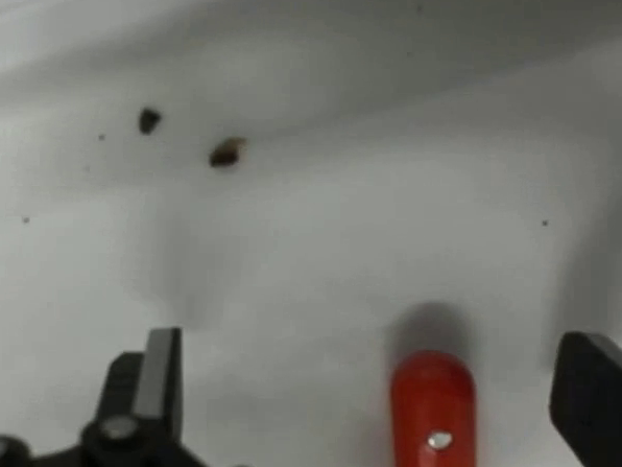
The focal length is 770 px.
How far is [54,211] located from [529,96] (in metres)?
0.105

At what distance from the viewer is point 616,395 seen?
146 millimetres

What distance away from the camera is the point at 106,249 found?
16.8 centimetres

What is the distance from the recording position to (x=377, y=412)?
18.1 centimetres

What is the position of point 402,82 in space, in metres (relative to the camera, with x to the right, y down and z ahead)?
(0.019, -0.032, 0.167)

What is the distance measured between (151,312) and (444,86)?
0.264ft

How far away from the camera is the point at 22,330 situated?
0.556ft

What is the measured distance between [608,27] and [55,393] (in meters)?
0.144

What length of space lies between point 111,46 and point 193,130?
2.8 centimetres

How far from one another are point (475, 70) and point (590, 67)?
0.024 m

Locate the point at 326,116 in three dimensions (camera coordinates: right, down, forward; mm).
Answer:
(3, -25, 167)

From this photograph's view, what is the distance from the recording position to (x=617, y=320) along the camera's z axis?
0.182m

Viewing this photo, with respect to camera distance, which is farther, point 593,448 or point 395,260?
point 395,260

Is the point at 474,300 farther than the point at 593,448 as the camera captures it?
Yes

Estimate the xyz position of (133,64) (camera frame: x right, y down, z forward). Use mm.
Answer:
(-36, -34, 153)

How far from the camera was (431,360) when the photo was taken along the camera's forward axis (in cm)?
17.1

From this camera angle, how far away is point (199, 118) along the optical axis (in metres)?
0.164

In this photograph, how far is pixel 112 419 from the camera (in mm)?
114

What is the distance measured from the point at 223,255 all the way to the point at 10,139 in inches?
2.07

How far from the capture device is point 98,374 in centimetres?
17.3
